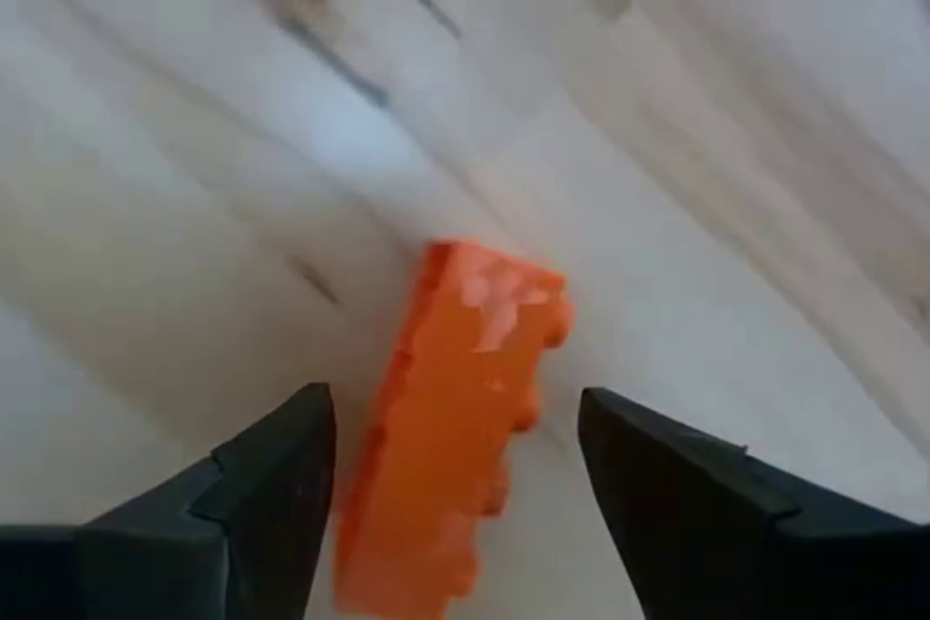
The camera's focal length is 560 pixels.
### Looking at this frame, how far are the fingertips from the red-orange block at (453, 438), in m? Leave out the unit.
0.017

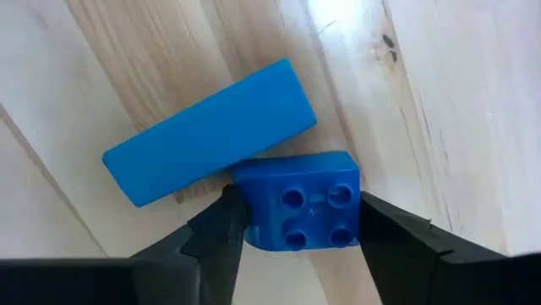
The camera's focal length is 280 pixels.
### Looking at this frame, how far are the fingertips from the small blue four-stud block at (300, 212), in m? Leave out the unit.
0.017

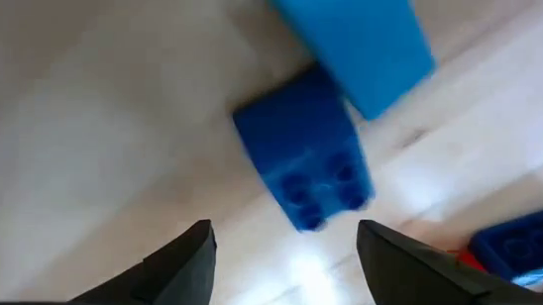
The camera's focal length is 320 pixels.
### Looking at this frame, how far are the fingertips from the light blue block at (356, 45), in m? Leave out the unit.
0.061

